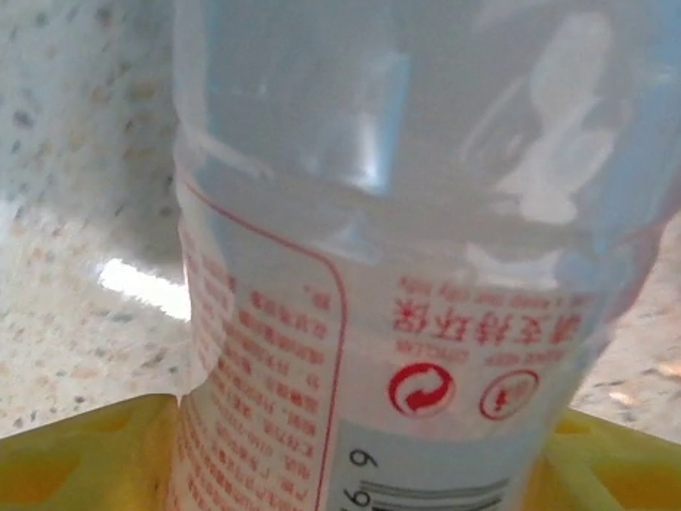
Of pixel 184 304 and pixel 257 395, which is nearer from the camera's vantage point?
pixel 257 395

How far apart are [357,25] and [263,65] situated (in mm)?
18

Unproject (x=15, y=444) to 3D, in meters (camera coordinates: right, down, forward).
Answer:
(-0.041, 0.024, 0.072)

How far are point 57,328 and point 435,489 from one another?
89 millimetres

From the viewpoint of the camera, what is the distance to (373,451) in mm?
64

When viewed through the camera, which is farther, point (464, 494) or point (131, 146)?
point (131, 146)

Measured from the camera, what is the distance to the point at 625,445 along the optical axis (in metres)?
0.074

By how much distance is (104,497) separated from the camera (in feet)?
0.212

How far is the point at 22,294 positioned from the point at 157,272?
2.8cm

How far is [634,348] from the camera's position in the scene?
0.139 m

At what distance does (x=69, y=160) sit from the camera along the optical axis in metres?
0.105

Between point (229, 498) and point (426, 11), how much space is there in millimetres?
81

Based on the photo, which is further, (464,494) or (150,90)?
(150,90)

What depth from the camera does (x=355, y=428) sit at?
0.210 ft

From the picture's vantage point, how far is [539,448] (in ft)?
0.239

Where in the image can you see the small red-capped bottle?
(443, 159)

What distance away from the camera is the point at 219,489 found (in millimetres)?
72

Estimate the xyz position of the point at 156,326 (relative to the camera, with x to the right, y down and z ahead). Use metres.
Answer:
(-0.039, 0.015, 0.122)
